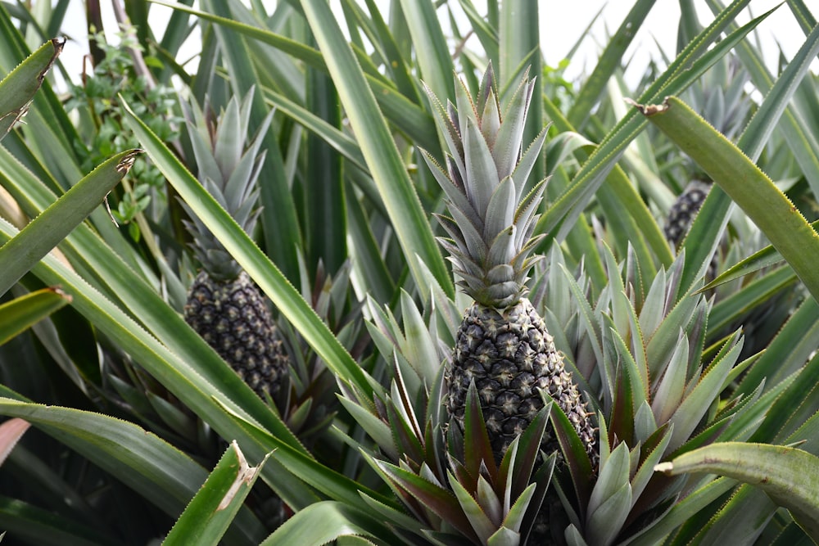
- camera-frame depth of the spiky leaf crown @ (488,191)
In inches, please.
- 33.0 in
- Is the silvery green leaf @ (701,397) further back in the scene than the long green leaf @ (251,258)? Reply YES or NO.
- NO
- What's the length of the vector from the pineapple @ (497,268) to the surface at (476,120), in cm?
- 11.6 cm
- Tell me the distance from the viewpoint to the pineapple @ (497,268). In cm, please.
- 83.2 cm
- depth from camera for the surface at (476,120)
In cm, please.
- 82.4 cm
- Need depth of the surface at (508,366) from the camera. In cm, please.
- 84.4 cm
